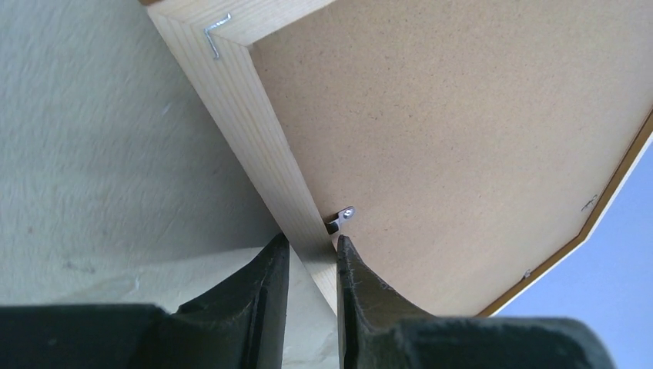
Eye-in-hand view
> Distance of the surface at (412, 58) from the lens?
12.8 cm
> Distance of the surface at (126, 277) from the lens?
12.0 cm
> Distance of the surface at (413, 71) from the lens?
13.3 cm
> Distance of the surface at (167, 97) from the lens?
9.2 cm
> Distance of the surface at (626, 73) from the lens?
21.5 cm
> Distance of the surface at (433, 30) from the lens?
12.4 cm
